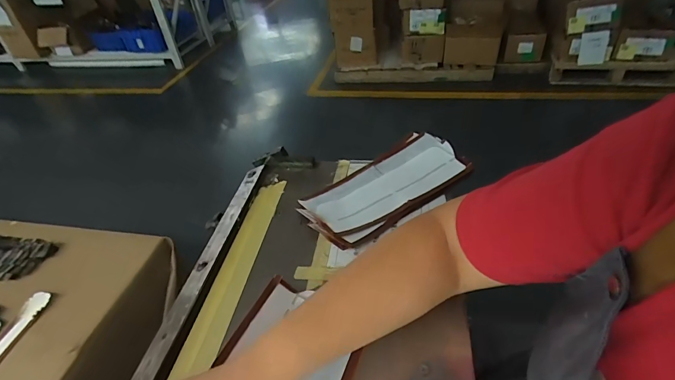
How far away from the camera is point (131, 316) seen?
2.168ft

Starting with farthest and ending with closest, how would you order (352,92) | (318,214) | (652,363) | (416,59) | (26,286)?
1. (352,92)
2. (416,59)
3. (26,286)
4. (318,214)
5. (652,363)

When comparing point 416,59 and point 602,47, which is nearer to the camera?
point 602,47

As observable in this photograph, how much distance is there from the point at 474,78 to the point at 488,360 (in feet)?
7.56

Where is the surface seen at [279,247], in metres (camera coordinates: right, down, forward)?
(-0.077, 0.076, 0.490)

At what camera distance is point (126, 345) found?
2.129 feet

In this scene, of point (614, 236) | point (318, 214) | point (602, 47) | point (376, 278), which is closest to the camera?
point (614, 236)

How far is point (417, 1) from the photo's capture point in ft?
5.95

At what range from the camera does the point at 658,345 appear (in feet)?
0.64

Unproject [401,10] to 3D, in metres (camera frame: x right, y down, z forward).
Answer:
(0.366, -1.017, 2.113)

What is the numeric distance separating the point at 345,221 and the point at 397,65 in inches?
91.96

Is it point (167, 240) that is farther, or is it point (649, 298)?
point (167, 240)

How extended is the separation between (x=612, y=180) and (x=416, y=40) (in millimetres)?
2256

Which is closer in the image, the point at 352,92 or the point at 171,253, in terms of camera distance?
the point at 171,253

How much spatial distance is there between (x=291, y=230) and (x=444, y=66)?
226.8 cm

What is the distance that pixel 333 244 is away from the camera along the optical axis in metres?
0.45

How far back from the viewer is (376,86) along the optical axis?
2.79 m

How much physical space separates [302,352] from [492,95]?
8.034ft

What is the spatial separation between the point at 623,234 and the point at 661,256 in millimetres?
22

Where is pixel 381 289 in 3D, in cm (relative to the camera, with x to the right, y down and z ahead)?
(3.4, 7.7, 28.7)

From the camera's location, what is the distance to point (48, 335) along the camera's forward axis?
1.856ft

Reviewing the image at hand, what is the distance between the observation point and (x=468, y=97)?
2.49 meters

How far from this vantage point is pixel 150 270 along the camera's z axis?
68.7cm
